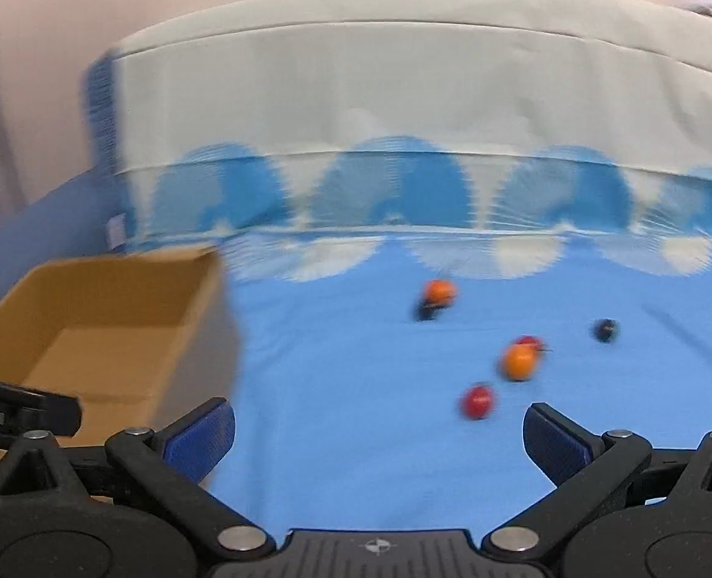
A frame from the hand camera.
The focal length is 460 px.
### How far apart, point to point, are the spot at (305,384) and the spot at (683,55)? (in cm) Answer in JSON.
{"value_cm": 85.0}

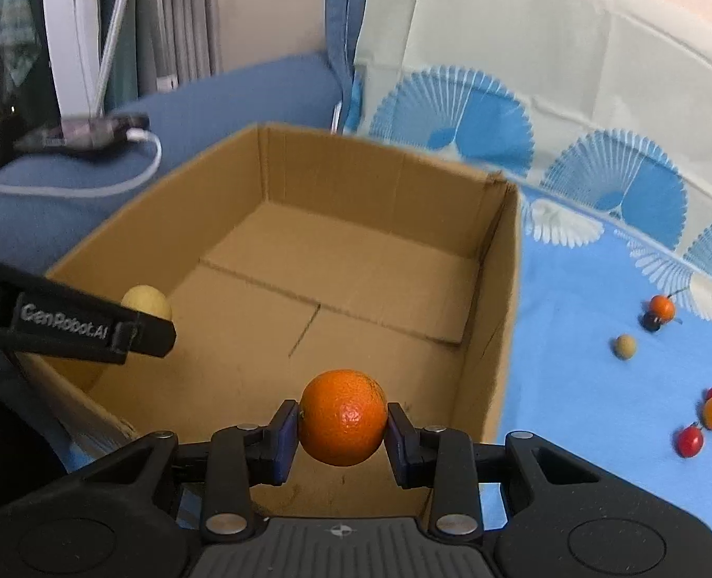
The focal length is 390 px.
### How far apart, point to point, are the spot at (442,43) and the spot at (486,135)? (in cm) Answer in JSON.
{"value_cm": 16.8}

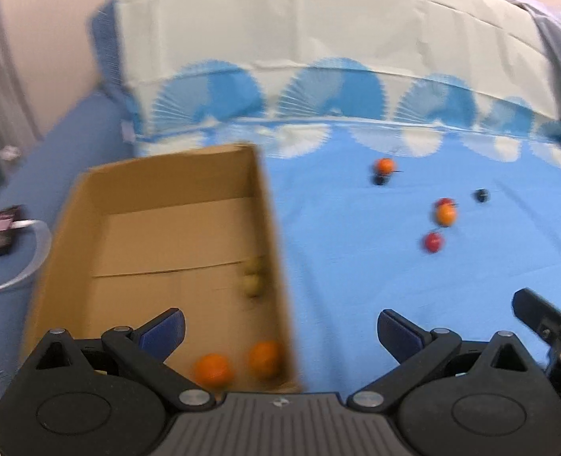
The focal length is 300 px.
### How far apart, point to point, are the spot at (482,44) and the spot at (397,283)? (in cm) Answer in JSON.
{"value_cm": 71.7}

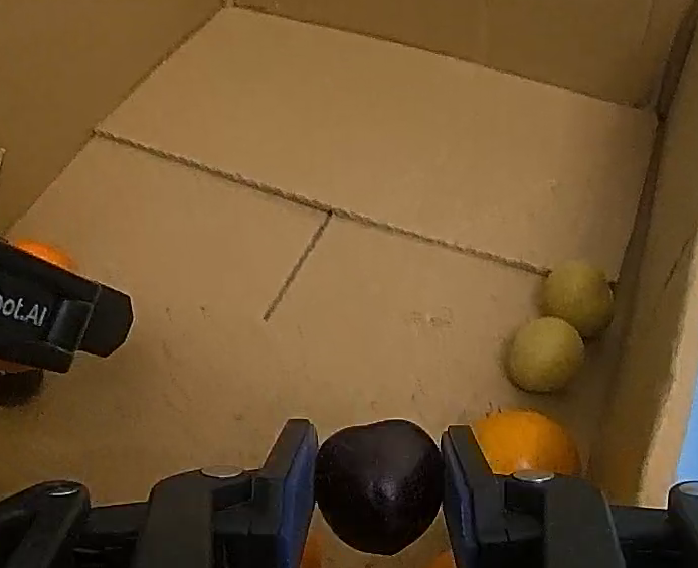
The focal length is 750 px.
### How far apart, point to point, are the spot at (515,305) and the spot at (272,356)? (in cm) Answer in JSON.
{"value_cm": 9.8}

